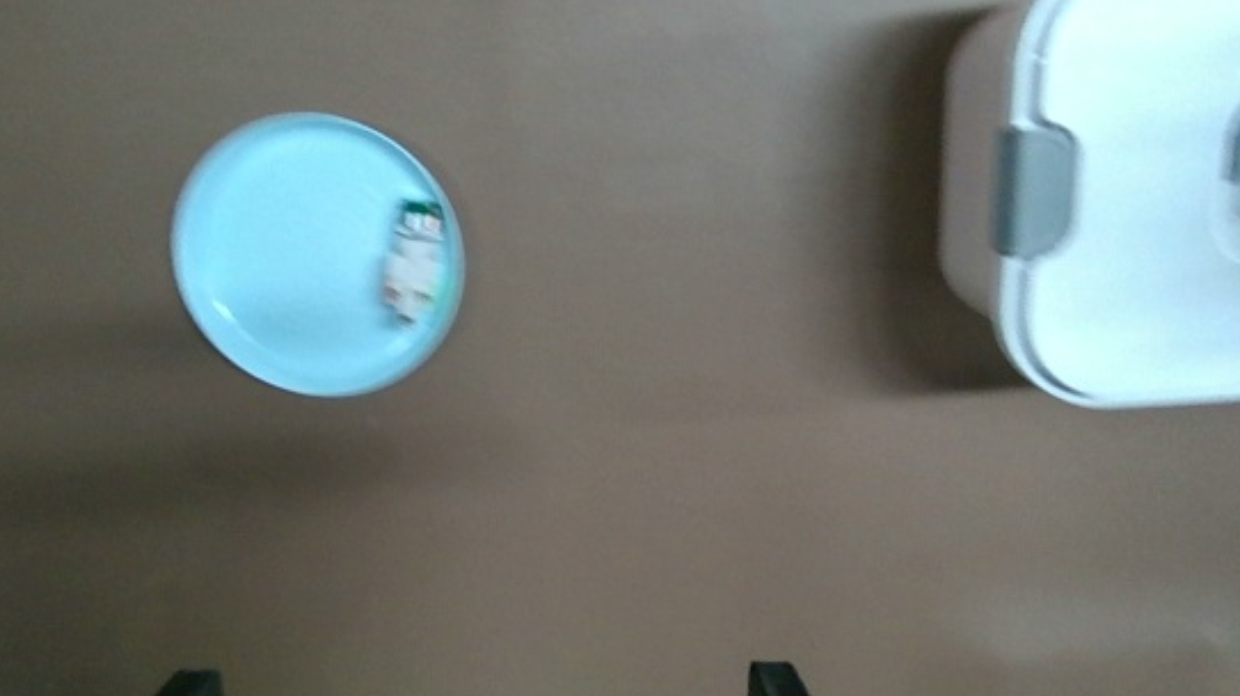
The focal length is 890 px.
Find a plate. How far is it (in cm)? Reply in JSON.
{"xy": [289, 216], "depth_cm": 58.5}
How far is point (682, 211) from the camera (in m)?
0.592
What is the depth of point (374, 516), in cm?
64.7
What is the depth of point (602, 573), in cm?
66.3
